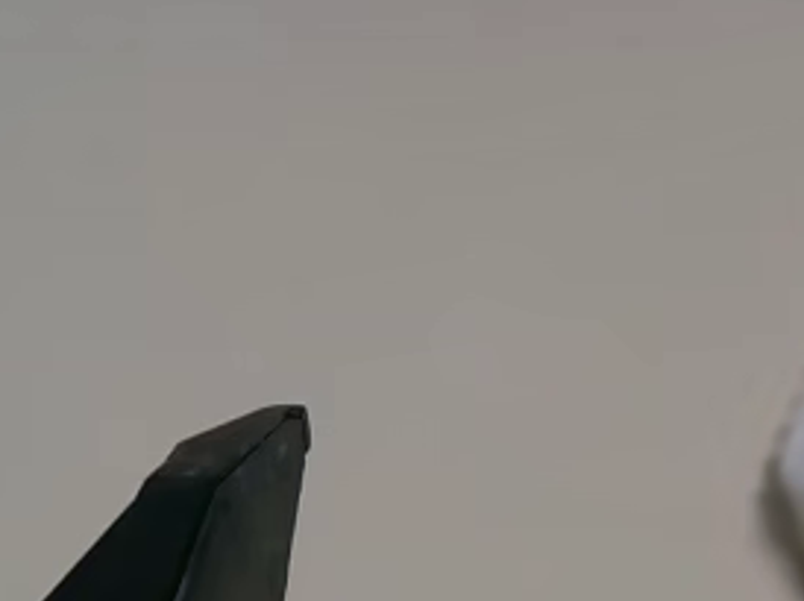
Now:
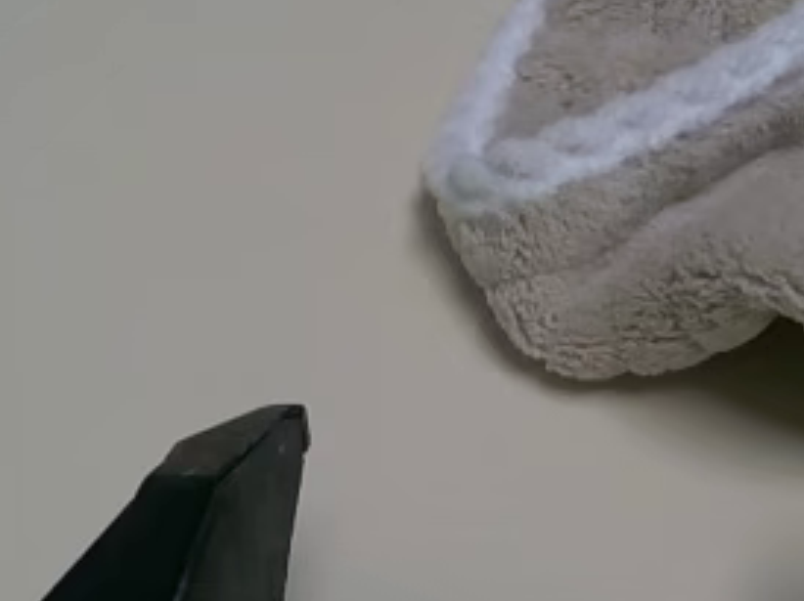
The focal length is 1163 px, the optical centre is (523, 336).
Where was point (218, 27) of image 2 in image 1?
[587, 311]
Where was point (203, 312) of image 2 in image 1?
[574, 570]
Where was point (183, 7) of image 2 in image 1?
[555, 288]
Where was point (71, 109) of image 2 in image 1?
[456, 365]
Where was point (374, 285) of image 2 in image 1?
[733, 571]
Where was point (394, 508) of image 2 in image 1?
out of view
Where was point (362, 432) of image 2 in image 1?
out of view
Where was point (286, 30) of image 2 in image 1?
[648, 322]
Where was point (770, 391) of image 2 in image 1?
out of view
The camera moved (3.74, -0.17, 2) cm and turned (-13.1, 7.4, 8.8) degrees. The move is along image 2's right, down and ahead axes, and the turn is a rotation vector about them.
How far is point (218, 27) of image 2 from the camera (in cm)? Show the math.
Match in image 1: (587, 311)
Lens distortion: small
With the camera's turn undone = (587, 311) rotated by (13.1, -7.4, -8.8) degrees = (410, 41)
Disparity in x = 410 - 218 = 192 px
Pixels from centre = 410 - 523 = -113 px
Depth = (focal length × move right - pixels from centre × move ahead) / disparity = (1163 × 3.74 - (-113) × 2) / 192 = (4349.62 - (-226)) / 192 = 4575.62 / 192 = 23.8 cm
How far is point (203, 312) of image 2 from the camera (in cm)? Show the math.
Match in image 1: (574, 570)
Lens distortion: small
With the camera's turn undone = (574, 570) rotated by (13.1, -7.4, -8.8) degrees = (438, 303)
Disparity in x = 438 - 203 = 235 px
Pixels from centre = 438 - 523 = -85 px
Depth = (focal length × move right - pixels from centre × move ahead) / disparity = (1163 × 3.74 - (-85) × 2) / 235 = (4349.62 - (-170)) / 235 = 4519.62 / 235 = 19.2 cm
